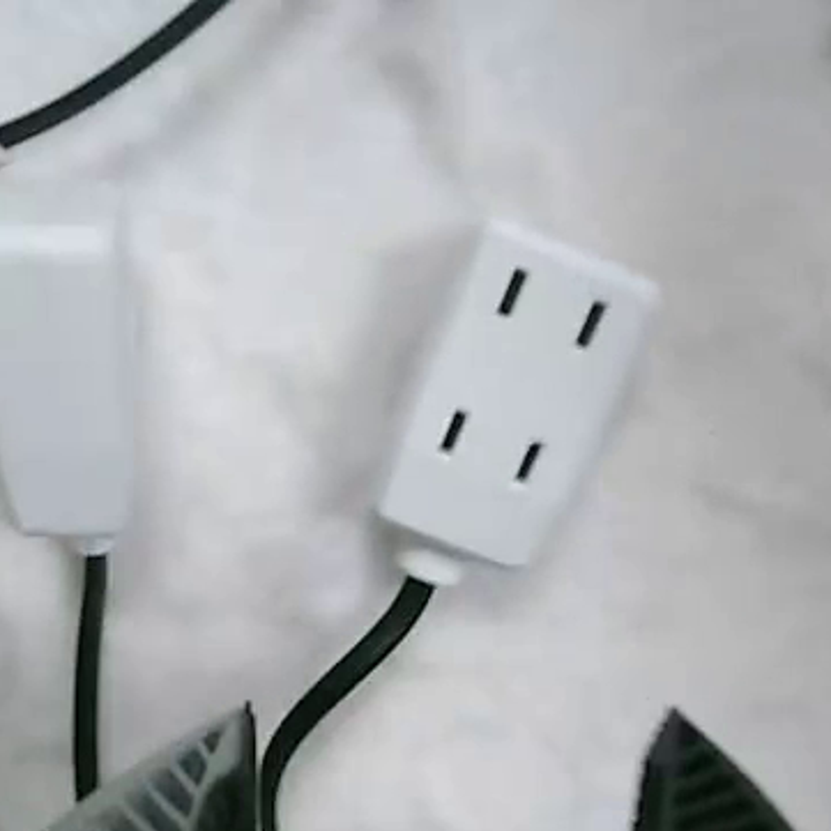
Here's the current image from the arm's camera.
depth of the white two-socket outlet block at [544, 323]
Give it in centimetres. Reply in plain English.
The white two-socket outlet block at [544, 323] appears at a camera distance of 14.9 cm.
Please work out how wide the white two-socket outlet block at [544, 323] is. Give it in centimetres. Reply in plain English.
To grasp the white two-socket outlet block at [544, 323], the gripper must open about 2.9 cm.
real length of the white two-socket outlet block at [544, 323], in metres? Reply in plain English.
The true length of the white two-socket outlet block at [544, 323], not its pixel size, is 0.047 m.
